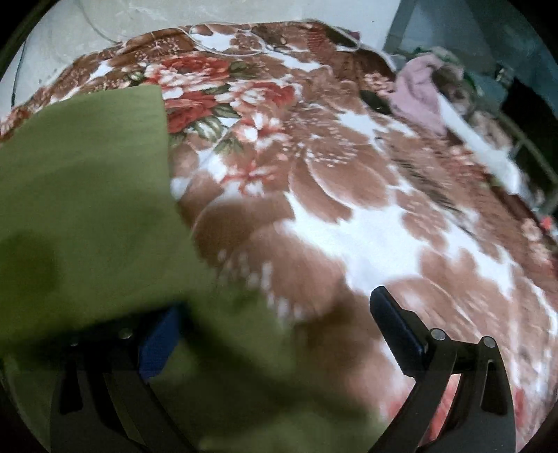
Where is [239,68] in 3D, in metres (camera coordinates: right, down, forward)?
(-0.082, -0.305, 0.314)

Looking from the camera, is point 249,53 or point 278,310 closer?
point 278,310

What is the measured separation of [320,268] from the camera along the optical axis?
0.433ft

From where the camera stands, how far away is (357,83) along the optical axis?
416mm

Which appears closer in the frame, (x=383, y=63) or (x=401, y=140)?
(x=401, y=140)

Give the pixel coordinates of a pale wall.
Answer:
(105, 20)

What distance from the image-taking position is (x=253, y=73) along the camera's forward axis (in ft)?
1.040

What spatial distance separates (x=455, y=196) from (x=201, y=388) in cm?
37.2

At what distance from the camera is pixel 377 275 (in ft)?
0.447

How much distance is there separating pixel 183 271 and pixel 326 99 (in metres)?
0.356

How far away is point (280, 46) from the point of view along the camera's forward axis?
40.3 centimetres

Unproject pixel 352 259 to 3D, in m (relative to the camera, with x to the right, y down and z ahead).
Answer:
(0.048, 0.020, 0.141)

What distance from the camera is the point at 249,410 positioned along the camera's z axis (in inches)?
2.90

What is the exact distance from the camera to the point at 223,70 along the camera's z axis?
0.986 ft

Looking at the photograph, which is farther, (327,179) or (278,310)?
(327,179)

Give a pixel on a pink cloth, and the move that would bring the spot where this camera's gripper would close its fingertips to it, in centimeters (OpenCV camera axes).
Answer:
(416, 94), offset (38.2, -42.1, 30.1)

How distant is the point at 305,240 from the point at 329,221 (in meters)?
0.028

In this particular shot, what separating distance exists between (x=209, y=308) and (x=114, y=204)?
87 millimetres

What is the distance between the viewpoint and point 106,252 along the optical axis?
86 mm
